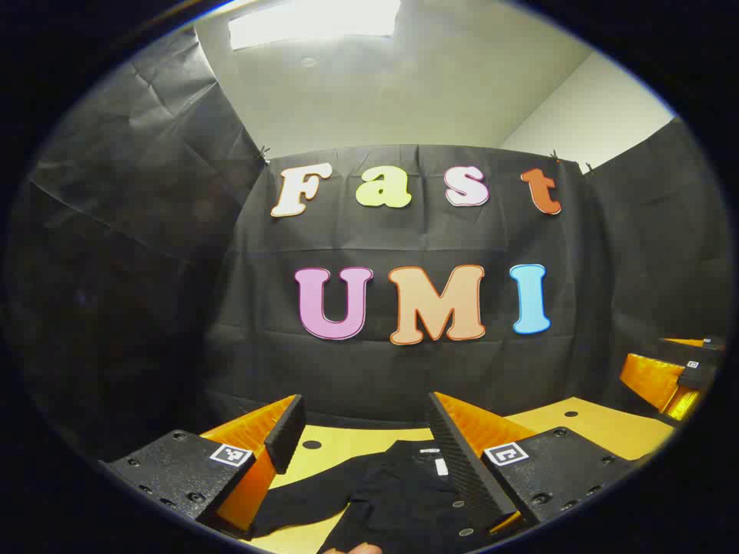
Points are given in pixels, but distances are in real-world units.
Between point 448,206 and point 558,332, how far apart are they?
0.688 meters

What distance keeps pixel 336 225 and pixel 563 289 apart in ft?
3.046

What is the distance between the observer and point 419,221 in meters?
0.878

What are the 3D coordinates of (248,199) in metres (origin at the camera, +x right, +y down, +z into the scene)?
(-0.586, -0.428, 1.026)

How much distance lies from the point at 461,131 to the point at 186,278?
2.221 metres

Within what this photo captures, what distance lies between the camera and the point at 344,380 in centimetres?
77.0

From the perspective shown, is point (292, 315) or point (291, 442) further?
point (292, 315)

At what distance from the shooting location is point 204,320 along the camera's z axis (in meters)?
0.790

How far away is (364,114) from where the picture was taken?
5.242 feet

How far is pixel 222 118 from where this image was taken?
611 millimetres

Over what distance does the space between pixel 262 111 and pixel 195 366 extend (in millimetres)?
2152

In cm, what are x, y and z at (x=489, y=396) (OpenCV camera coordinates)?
(43.2, 48.4, 69.9)

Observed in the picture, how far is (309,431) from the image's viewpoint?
58.1cm

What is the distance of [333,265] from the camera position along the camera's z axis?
89.2 centimetres

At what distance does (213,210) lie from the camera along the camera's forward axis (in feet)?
2.541

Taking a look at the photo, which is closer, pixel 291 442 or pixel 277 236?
pixel 291 442

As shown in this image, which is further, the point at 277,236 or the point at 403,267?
the point at 277,236

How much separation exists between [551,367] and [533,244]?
531 millimetres

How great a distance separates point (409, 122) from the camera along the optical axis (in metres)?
1.655

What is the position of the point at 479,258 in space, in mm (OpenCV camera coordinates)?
(390, -77, 799)

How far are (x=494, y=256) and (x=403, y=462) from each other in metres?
0.785

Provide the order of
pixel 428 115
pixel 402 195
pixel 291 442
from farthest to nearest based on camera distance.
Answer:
pixel 428 115
pixel 402 195
pixel 291 442

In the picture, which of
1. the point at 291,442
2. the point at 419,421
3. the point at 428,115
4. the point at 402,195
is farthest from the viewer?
the point at 428,115
